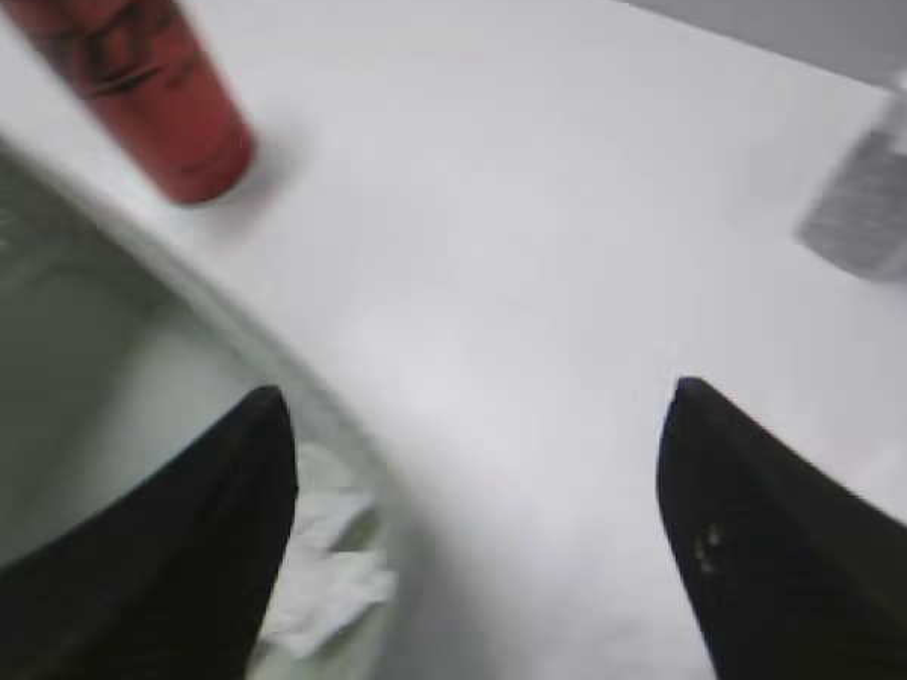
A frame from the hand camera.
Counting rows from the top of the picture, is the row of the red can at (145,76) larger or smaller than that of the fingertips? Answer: The row number is smaller for the red can at (145,76).
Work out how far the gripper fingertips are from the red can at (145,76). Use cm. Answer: It's 20.4 cm.
